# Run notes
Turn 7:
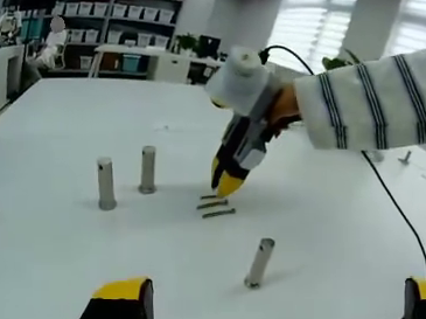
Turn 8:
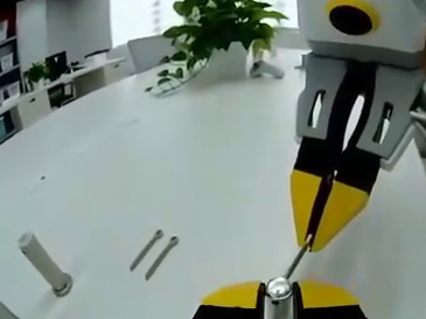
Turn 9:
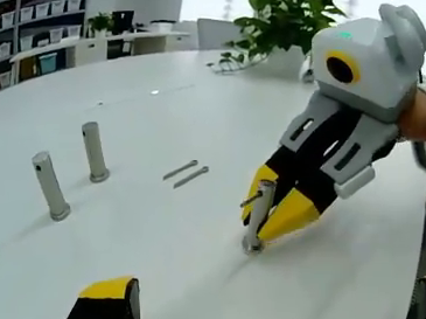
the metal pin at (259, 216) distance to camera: 17.2 centimeters
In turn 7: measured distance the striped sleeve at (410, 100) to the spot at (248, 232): 25.8 centimeters
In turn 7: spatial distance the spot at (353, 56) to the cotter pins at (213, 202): 80.9 centimeters
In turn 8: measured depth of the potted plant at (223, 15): 68.7 centimeters
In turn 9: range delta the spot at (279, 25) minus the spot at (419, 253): 58.0 centimeters
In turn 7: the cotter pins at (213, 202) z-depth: 36.0 centimeters
